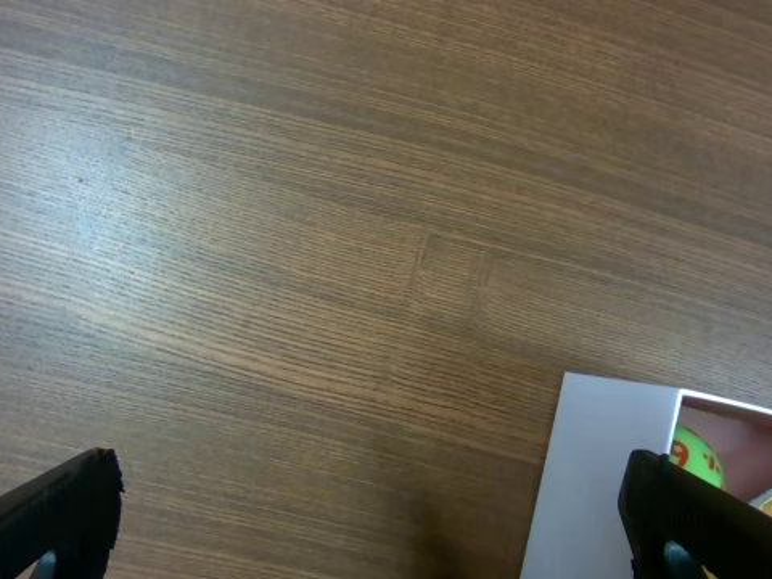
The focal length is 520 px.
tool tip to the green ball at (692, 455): 19 cm.
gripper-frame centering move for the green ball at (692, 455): Right: 14 cm, down: 9 cm.
